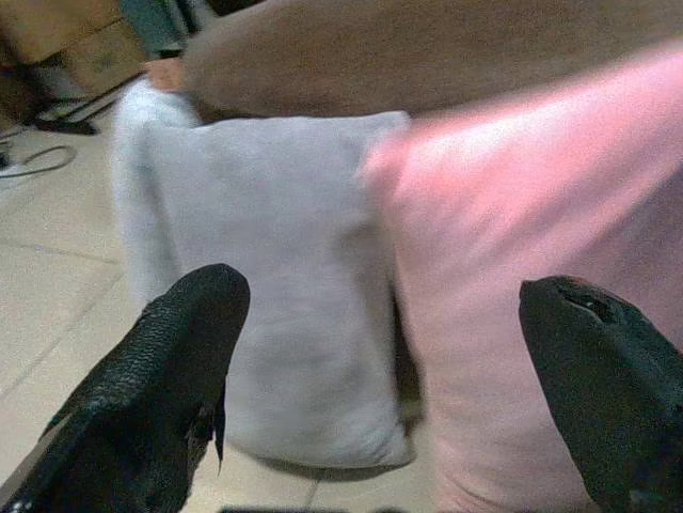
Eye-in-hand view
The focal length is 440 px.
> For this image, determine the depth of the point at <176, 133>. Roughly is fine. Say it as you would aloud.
Forty-four centimetres
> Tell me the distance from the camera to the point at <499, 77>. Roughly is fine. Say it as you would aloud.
Thirty-five centimetres
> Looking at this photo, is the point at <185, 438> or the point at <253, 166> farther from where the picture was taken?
The point at <253, 166>
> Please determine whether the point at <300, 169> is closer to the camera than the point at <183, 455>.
No
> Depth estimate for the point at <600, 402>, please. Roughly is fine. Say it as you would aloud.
Seven centimetres
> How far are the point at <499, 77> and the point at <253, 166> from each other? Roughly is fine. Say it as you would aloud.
Twenty-two centimetres
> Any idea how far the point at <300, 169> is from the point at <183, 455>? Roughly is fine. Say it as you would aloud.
Thirty-two centimetres
